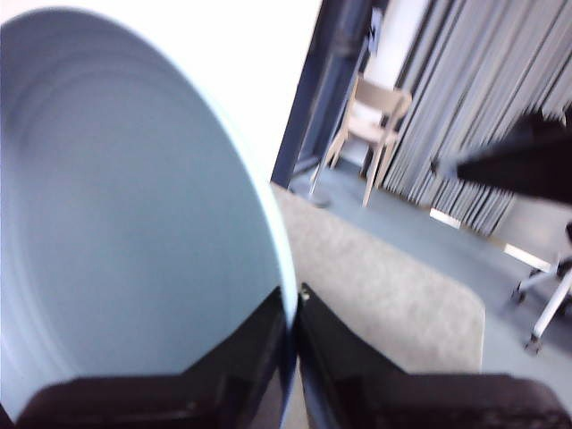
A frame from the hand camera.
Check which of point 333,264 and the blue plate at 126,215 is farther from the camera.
Point 333,264.
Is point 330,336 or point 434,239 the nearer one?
Point 330,336.
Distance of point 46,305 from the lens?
19.2 cm.
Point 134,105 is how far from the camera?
14.6 cm.
